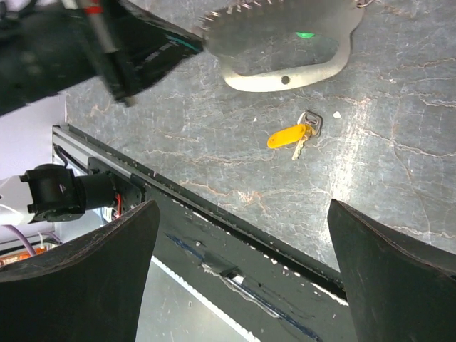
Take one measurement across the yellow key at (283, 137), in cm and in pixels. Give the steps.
Actual size ≈ 5.1 cm
Endpoints: (267, 143), (312, 128)
Size in pixels = √((312 − 267)² + (143 − 128)²) = 47 px
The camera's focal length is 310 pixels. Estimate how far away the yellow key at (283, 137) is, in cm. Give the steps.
Distance from the camera = focal length × actual size ÷ size in pixels = 310 × 5.1 ÷ 47 = 33.6 cm
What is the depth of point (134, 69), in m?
0.251
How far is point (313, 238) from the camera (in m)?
0.324
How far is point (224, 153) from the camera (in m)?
0.392
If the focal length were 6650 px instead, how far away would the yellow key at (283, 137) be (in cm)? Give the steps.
Distance from the camera = focal length × actual size ÷ size in pixels = 6650 × 5.1 ÷ 47 = 721.6 cm
